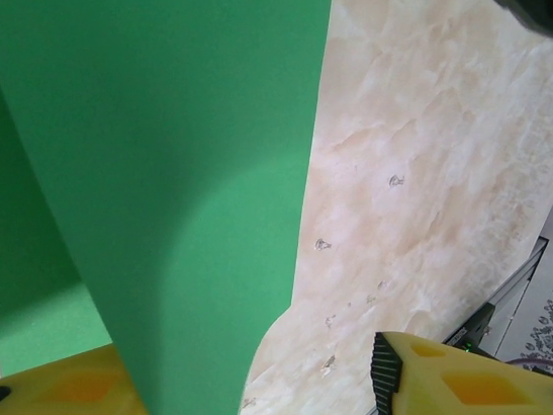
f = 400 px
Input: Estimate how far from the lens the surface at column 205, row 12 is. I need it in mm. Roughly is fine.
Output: Roughly 93 millimetres.
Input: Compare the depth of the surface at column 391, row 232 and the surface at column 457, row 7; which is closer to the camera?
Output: The surface at column 457, row 7, by the look of it.
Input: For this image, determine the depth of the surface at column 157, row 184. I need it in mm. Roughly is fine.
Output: Roughly 104 millimetres.
